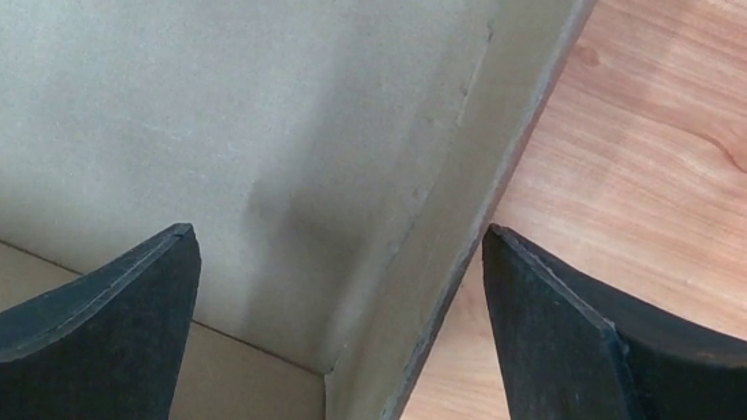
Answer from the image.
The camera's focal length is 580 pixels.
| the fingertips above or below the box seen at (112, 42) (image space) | below |
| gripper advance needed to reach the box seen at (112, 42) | 2.4 inches |
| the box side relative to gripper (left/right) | left |
